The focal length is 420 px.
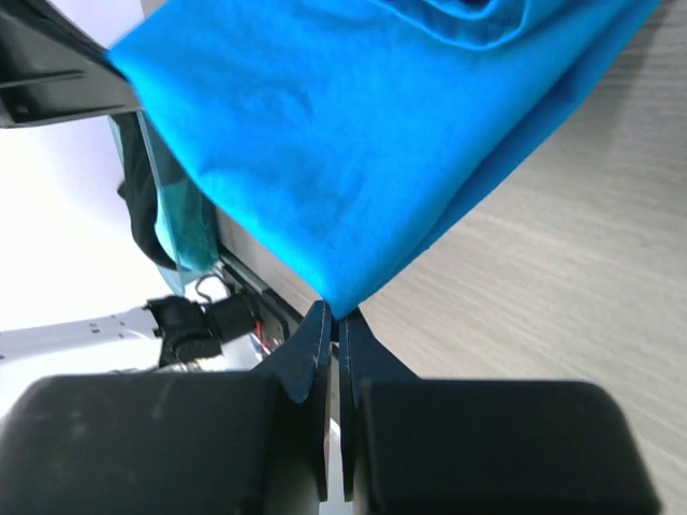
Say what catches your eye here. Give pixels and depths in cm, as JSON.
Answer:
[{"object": "cloth", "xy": [365, 140], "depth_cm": 16.5}]

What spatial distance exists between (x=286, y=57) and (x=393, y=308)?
8.03 inches

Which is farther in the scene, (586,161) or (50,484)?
(586,161)

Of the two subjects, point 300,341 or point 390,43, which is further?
point 390,43

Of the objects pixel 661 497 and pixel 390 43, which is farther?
pixel 661 497

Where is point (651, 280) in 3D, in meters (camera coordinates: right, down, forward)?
(0.127, 0.010, 0.173)

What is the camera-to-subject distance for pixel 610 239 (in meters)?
0.180

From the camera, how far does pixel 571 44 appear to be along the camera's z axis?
144 mm

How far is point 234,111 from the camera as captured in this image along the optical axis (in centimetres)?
18.7

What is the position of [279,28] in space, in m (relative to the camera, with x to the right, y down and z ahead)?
(-0.032, -0.110, 0.201)

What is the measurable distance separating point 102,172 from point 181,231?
240 millimetres

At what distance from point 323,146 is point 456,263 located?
130 millimetres

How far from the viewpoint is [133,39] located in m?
0.224

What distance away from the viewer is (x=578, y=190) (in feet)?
0.607

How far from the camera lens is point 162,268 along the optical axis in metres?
0.698

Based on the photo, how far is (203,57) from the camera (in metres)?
0.208

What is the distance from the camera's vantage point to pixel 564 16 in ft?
0.467

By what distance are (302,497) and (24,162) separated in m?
0.777
